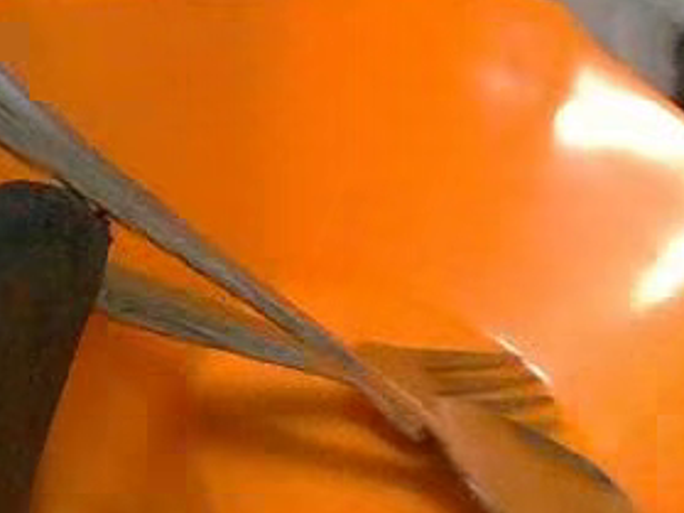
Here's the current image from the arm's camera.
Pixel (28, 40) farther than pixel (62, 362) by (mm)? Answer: 62
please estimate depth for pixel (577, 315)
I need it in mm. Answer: 231
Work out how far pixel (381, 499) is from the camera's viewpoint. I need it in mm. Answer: 195
